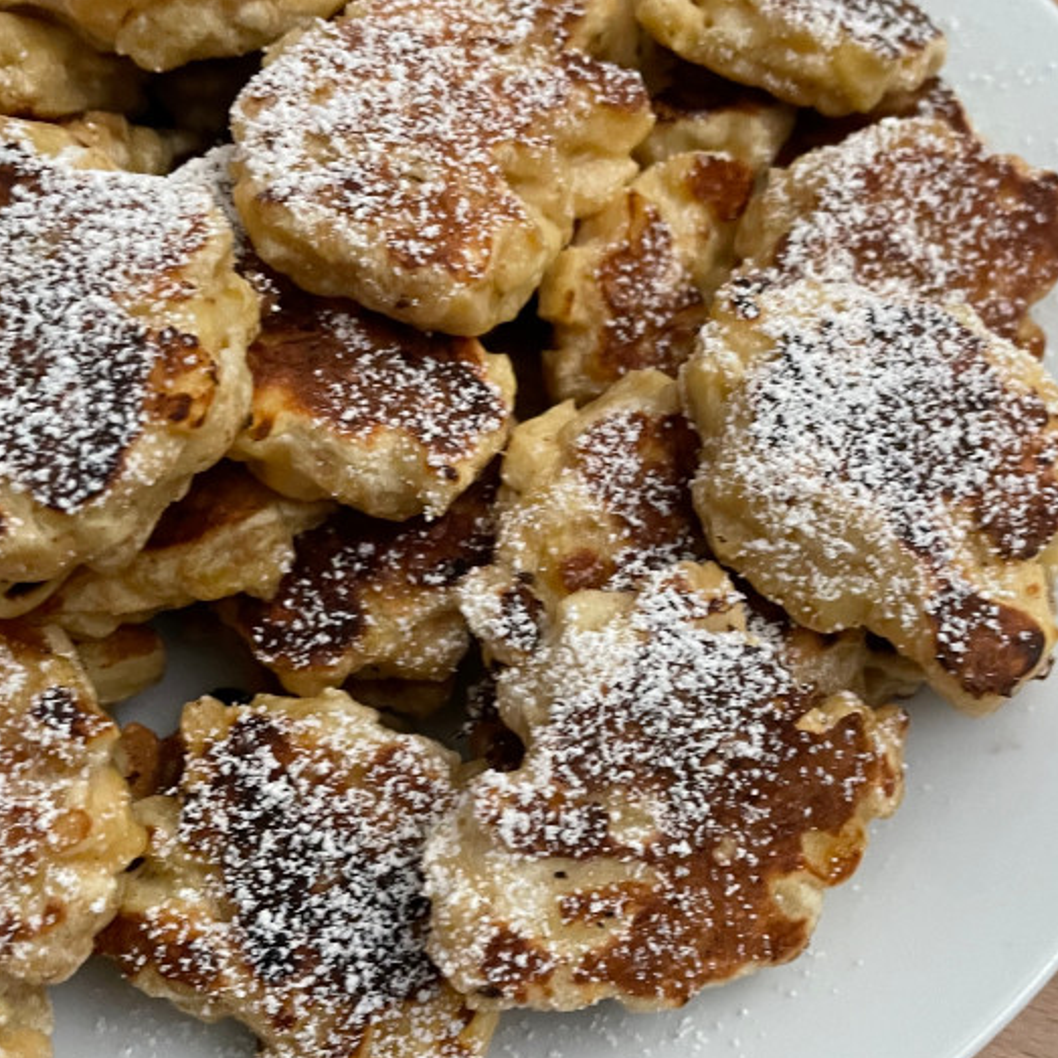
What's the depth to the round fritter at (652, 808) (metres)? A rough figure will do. Depth: 0.35 metres.
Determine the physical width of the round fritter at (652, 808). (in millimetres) 67 millimetres, roughly.
